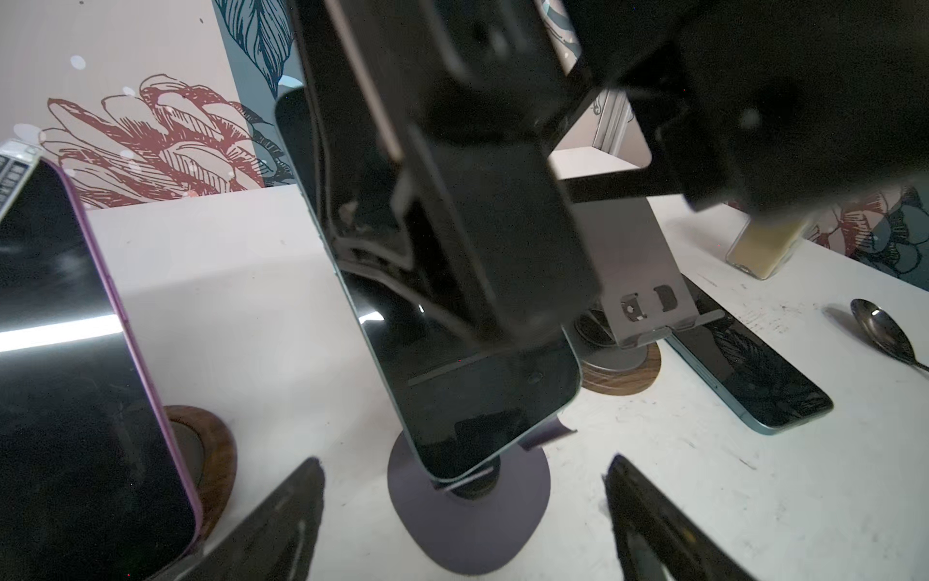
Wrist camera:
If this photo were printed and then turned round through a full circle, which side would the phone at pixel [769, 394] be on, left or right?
right

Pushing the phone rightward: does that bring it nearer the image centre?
no

